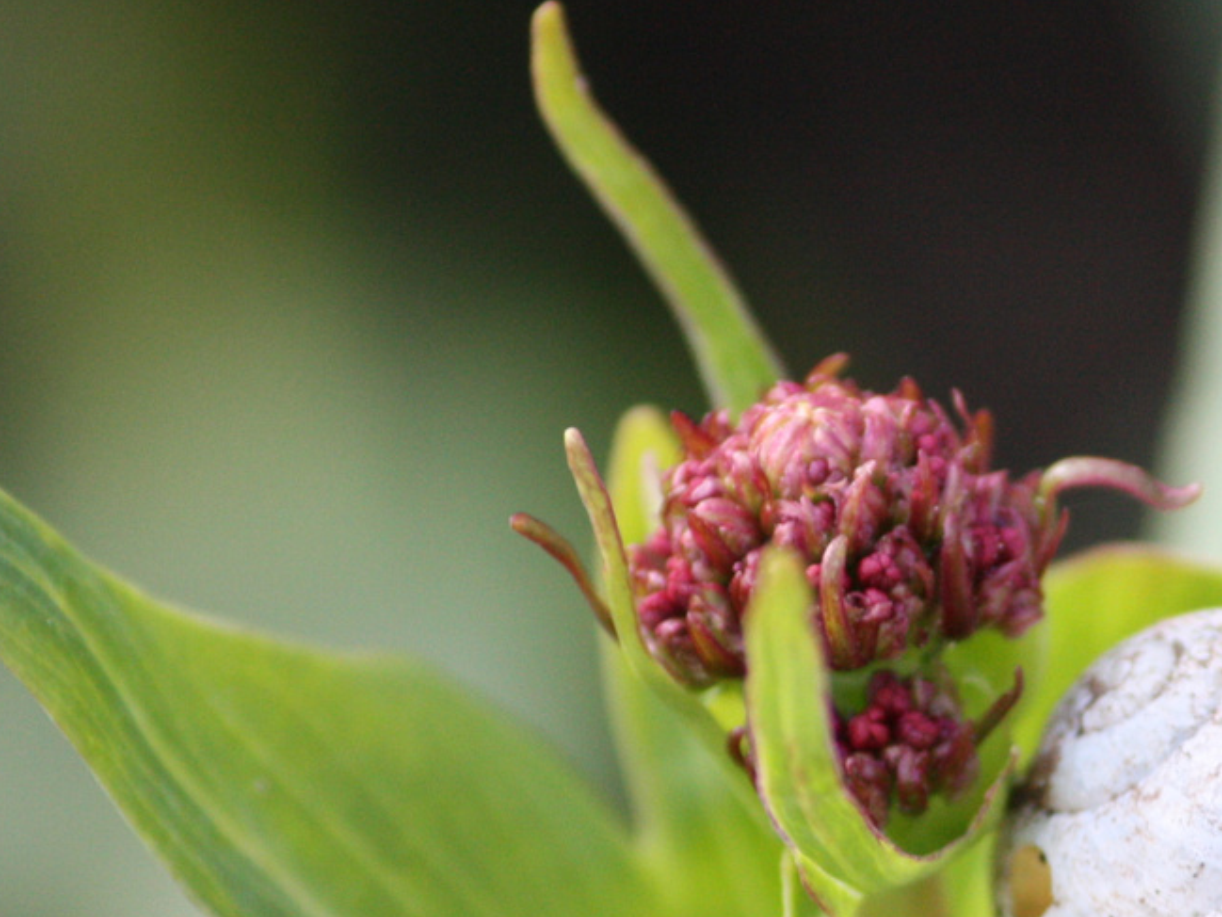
I'm curious how long the red flower bud cluster at (857, 552) is.
=> 14 mm
Tell me how far it is between the blurred leaf at (292, 804) and the green sepal at (652, 221).
=> 16 mm
